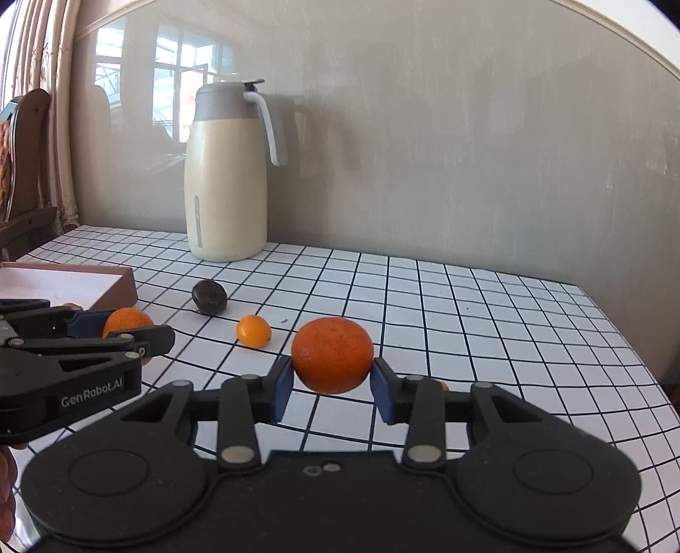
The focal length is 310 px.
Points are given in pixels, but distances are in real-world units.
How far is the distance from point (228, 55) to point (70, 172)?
540 mm

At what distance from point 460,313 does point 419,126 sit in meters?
0.304

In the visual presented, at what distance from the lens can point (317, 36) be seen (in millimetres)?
412

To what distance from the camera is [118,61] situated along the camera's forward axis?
46.5cm

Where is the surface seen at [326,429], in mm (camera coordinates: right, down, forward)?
(-4, 105, 222)

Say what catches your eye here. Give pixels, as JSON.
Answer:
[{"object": "wooden chair", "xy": [26, 170]}]

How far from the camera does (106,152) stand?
573mm

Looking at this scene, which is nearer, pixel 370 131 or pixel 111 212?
pixel 370 131

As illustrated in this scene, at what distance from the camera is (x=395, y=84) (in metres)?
0.430

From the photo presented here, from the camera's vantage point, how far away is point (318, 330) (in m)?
0.141

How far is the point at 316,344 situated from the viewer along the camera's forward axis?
0.136 metres

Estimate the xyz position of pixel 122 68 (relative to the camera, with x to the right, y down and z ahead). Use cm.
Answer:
(-48.1, -50.6, 47.3)

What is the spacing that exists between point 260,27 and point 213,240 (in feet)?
1.310

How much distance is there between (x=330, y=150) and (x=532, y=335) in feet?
1.371

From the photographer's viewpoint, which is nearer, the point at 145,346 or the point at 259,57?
the point at 145,346

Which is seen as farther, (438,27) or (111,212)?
(111,212)

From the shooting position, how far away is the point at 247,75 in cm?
46.1

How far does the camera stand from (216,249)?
0.455 meters
